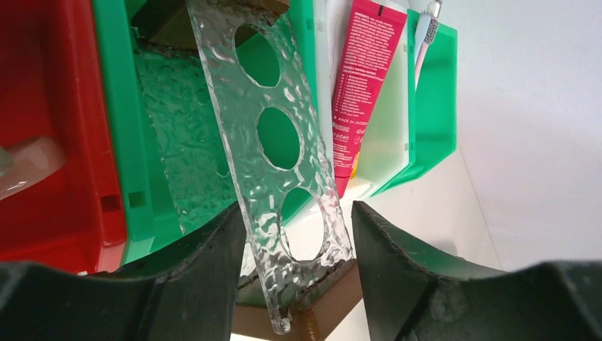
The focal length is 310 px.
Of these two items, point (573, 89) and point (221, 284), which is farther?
point (573, 89)

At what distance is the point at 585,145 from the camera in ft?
1.495

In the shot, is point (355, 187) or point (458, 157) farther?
point (458, 157)

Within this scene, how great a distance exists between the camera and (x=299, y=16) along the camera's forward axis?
0.615ft

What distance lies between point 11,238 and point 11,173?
0.081 m

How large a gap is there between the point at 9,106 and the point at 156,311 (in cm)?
16.5

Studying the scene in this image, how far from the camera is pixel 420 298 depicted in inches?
2.49

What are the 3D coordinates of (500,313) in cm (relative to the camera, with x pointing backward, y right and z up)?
(-4.4, 2.9, -2.0)

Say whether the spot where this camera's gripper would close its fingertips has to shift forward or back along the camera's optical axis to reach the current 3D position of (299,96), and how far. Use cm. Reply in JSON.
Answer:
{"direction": "forward", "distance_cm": 2.8}

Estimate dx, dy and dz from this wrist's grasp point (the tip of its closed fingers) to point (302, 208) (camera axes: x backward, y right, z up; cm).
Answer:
(-7.4, 0.1, -0.9)

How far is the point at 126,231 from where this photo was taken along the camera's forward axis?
0.414 ft

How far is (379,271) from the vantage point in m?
0.097

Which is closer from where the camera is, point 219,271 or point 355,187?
point 219,271

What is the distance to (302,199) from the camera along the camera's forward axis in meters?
0.215

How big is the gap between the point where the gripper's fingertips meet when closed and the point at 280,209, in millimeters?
10

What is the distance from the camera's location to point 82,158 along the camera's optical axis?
12.0cm

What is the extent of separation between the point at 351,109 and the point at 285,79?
0.227 ft

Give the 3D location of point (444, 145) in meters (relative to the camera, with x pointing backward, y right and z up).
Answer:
(-0.374, 0.175, 0.031)

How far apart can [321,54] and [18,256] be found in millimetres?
205

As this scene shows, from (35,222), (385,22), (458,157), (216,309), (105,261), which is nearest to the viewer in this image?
(216,309)

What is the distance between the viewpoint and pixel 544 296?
0.036 metres

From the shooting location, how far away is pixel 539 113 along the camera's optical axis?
1.480 feet

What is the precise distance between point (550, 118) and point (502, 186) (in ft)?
0.638

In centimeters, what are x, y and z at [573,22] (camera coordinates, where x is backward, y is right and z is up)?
(-34.9, 31.2, 17.2)

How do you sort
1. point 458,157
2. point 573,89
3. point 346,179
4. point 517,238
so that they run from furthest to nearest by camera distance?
1. point 517,238
2. point 458,157
3. point 573,89
4. point 346,179

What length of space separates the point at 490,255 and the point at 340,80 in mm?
772

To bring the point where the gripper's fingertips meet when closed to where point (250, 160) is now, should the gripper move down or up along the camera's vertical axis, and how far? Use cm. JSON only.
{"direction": "up", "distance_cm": 2.3}
